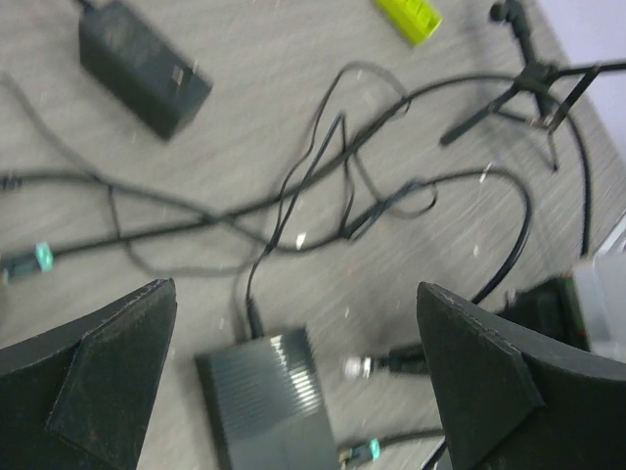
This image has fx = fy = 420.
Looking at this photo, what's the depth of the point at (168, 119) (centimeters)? Estimated at 24.9 centimeters.
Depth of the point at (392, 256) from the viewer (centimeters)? 34.5 centimeters.
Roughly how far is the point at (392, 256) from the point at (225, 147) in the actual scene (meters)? approx 0.157 meters
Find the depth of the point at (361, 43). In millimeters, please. I'd estimate 387 millimeters.
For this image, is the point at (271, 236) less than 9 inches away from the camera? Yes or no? no
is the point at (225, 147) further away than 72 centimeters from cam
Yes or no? no
